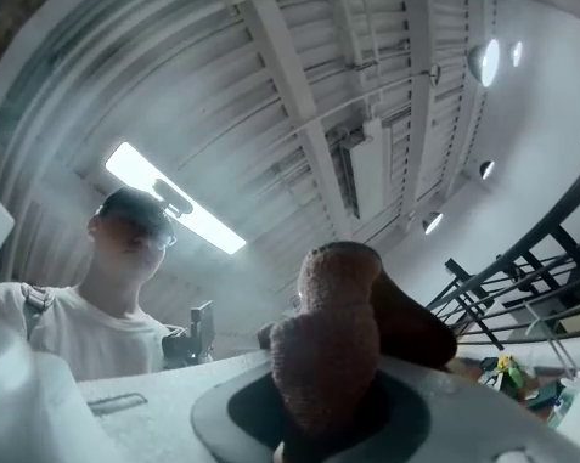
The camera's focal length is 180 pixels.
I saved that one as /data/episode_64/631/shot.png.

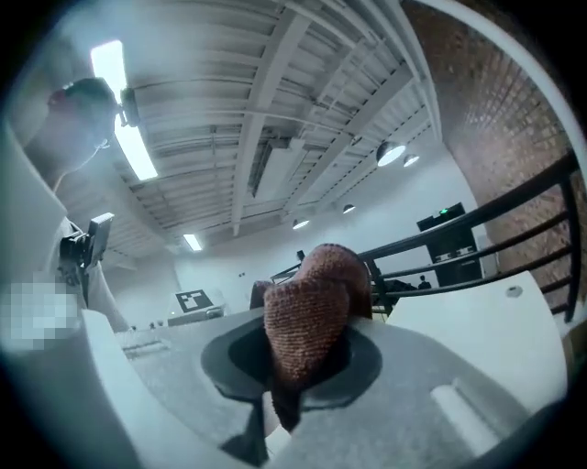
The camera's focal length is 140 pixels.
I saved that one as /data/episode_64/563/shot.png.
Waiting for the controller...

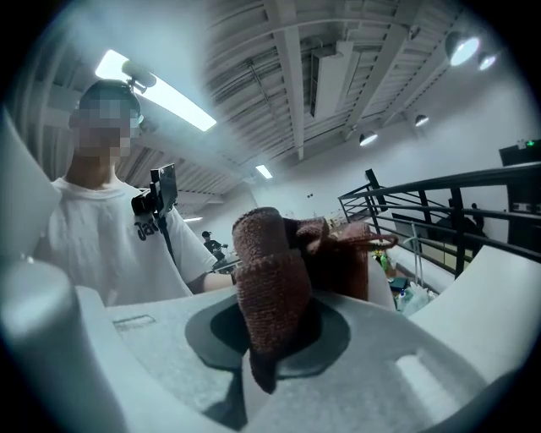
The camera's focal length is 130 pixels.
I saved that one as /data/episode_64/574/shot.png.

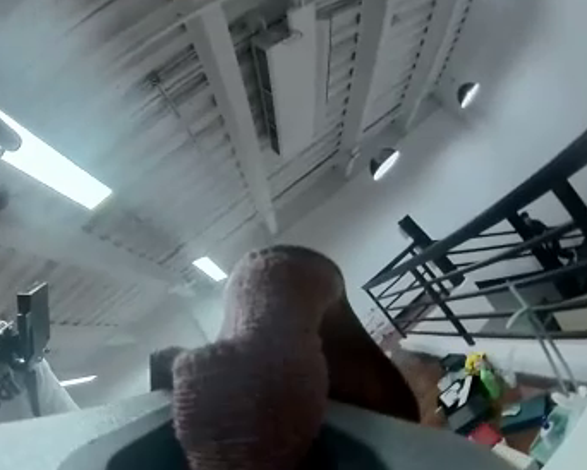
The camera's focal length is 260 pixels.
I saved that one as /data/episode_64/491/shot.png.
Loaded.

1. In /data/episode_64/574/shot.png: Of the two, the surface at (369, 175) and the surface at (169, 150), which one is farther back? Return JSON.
{"answer": "surface at (369, 175)"}
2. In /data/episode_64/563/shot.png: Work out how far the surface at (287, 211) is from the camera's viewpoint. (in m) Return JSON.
{"answer_m": 4.81}
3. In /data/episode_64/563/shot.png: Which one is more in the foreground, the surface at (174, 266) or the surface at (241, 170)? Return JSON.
{"answer": "surface at (241, 170)"}
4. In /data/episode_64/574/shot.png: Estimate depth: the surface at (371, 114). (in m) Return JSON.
{"answer_m": 2.91}
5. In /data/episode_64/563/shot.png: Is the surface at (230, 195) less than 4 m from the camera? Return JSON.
{"answer": true}
